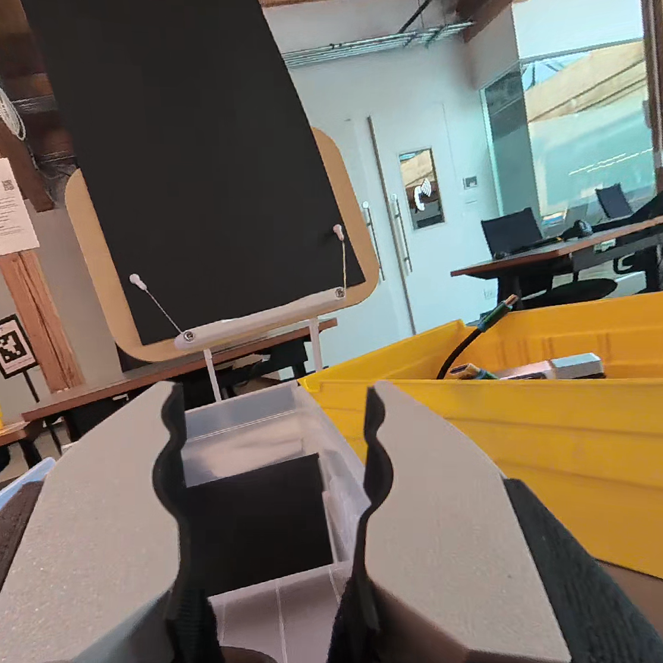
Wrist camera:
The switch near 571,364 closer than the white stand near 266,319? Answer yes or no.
Yes

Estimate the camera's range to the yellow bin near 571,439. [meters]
0.237m

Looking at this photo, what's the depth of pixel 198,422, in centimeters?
38.8cm

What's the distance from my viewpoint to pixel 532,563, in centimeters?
7.2cm

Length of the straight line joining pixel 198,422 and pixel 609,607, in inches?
14.1in

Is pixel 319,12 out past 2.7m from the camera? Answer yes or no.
Yes

